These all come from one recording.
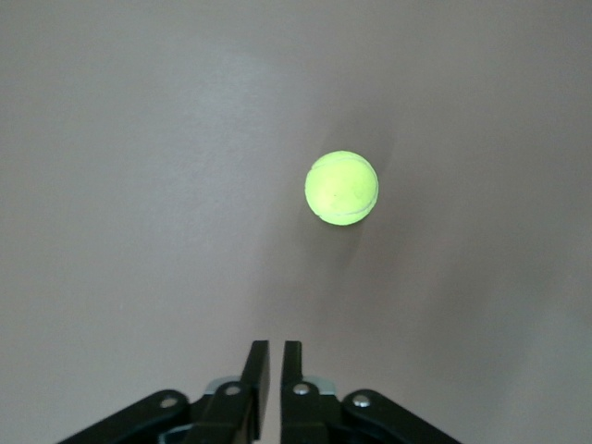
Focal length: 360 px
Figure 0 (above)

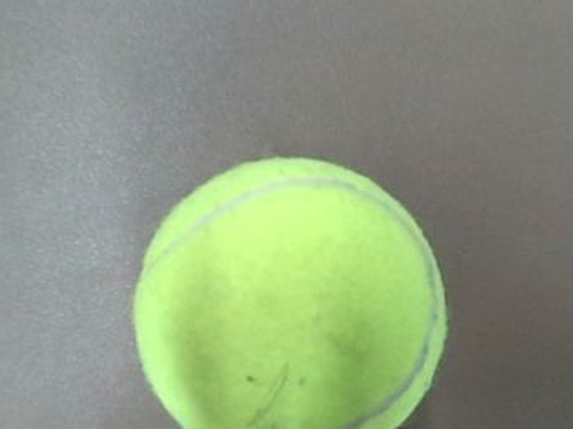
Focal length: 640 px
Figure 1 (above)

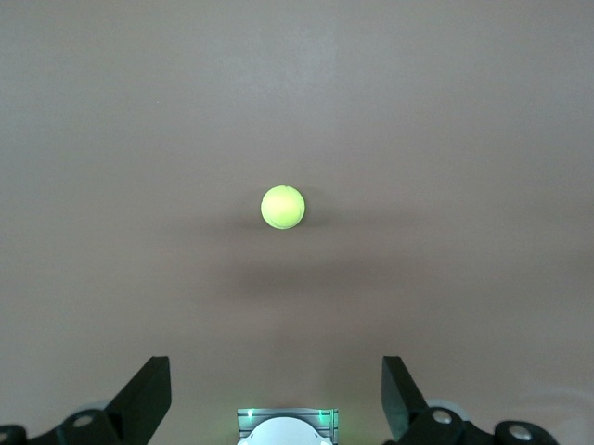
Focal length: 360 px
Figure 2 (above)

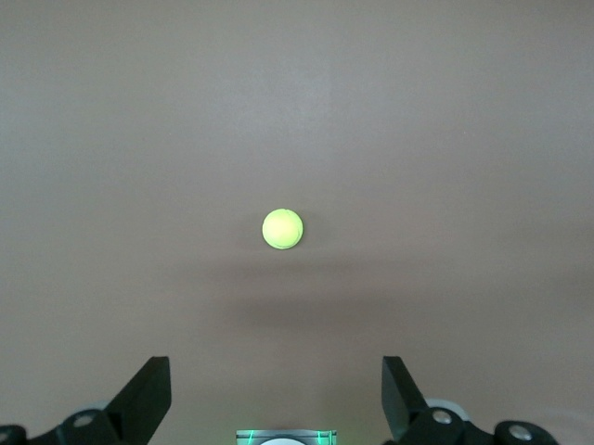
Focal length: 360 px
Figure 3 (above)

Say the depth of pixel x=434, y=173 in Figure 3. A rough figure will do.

Roughly 601 mm from the viewpoint.

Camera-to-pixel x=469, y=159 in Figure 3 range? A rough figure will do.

597 mm from the camera.

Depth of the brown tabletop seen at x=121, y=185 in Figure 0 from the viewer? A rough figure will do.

Around 338 mm.

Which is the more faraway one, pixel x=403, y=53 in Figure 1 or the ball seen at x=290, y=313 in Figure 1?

Pixel x=403, y=53 in Figure 1 sits farther back.

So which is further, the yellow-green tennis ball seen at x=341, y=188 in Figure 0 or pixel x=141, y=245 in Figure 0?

Pixel x=141, y=245 in Figure 0, I'd say.

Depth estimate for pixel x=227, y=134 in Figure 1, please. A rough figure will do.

The depth is 167 mm.

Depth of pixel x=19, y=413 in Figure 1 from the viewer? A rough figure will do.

About 161 mm from the camera.

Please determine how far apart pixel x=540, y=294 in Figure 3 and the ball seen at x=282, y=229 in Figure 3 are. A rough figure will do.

Around 475 mm.

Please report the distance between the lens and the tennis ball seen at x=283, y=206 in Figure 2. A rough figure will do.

524 mm or so.

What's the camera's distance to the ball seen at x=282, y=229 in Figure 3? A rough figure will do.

Around 567 mm.

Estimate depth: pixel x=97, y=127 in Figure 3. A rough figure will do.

Maybe 595 mm.

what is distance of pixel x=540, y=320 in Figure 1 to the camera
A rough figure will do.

Around 167 mm.

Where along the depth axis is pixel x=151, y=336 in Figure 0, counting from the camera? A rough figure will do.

Its depth is about 358 mm.

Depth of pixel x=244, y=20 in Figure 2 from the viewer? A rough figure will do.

Looks like 506 mm.

